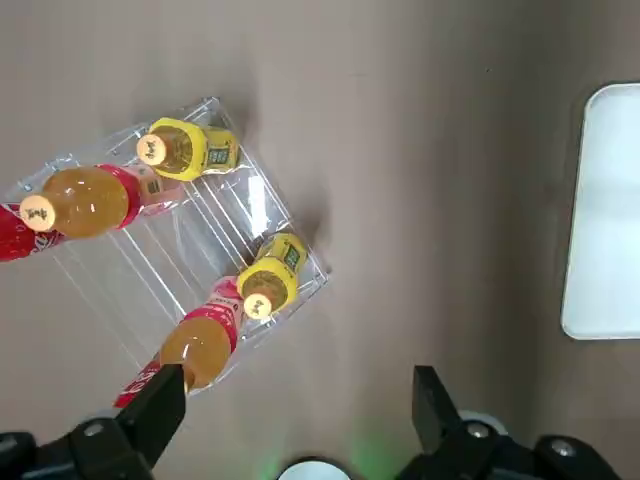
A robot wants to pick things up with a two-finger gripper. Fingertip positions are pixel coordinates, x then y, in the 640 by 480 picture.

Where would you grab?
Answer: [[164, 116], [177, 184]]

